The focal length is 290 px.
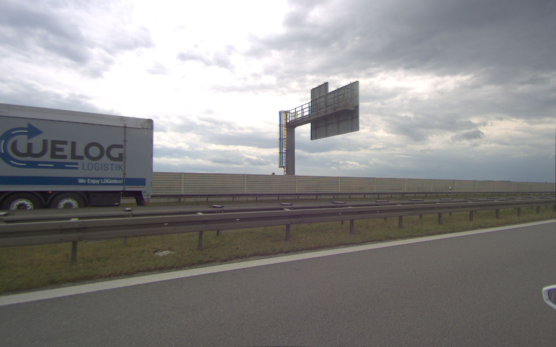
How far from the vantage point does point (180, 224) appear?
5012 millimetres

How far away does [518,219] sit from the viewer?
34.7 ft

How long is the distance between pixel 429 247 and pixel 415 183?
31.4 m

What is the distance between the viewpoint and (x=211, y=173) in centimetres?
2225

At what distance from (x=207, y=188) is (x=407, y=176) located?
23656mm

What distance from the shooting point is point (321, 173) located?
2744 centimetres

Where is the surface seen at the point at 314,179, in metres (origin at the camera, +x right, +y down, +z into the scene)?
(3.29, 0.35, 27.07)

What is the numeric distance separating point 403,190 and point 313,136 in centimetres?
1333

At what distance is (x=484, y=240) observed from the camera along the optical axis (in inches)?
267

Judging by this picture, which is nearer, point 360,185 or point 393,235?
point 393,235

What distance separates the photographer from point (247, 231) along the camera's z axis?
719 cm

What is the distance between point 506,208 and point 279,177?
52.2 feet

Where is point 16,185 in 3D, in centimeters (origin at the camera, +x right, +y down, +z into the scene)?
(-914, 33, 986)

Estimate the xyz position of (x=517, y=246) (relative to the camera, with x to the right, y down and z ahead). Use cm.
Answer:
(526, 152, 633)

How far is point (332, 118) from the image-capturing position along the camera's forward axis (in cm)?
2317

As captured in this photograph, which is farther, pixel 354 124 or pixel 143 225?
pixel 354 124

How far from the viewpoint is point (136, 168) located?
1175 cm

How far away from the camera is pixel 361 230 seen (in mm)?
7672

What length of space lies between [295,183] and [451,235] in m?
18.9

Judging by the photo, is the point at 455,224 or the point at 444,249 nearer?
the point at 444,249

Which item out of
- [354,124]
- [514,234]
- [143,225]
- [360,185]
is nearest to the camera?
[143,225]

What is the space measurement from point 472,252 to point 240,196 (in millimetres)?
19076

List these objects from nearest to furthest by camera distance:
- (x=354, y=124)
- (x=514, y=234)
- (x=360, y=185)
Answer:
1. (x=514, y=234)
2. (x=354, y=124)
3. (x=360, y=185)
